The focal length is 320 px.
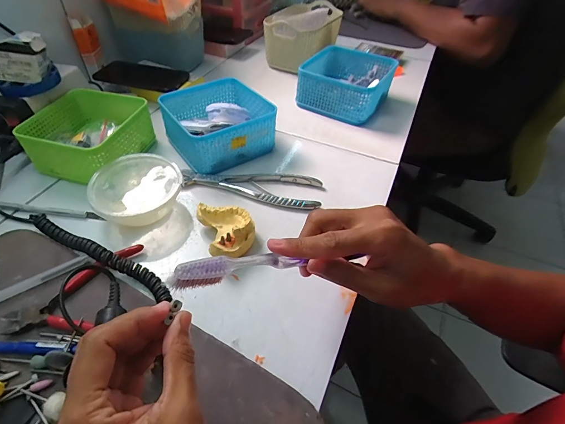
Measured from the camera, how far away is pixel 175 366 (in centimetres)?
17.8

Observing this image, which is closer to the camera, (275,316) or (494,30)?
(275,316)

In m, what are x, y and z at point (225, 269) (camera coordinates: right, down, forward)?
(-0.036, 0.036, 0.196)

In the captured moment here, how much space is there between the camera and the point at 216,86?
0.48m

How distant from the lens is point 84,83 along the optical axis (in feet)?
1.49

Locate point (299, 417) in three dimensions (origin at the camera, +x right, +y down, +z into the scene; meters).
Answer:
(0.012, 0.154, 0.242)

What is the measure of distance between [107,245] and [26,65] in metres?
0.25

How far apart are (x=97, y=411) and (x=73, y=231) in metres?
0.27

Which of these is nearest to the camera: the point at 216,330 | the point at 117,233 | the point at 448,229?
the point at 216,330

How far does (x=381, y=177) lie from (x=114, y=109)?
400 mm

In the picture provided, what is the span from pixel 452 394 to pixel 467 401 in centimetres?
2.0

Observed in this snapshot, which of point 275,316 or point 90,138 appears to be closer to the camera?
point 275,316

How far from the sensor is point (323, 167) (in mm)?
453

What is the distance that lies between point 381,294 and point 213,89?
0.38 metres

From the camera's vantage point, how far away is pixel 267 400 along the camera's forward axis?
0.25 metres

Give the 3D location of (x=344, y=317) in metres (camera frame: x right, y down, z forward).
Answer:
(0.056, 0.097, 0.304)

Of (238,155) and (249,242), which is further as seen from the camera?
(238,155)

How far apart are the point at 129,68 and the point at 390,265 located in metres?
0.56

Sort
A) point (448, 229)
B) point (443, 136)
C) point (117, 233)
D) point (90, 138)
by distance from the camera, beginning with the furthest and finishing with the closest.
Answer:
point (448, 229)
point (443, 136)
point (90, 138)
point (117, 233)

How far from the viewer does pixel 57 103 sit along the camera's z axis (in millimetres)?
417

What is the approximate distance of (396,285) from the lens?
25.5 cm

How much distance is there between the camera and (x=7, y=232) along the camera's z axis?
0.33 meters

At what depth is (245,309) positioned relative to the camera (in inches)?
11.86
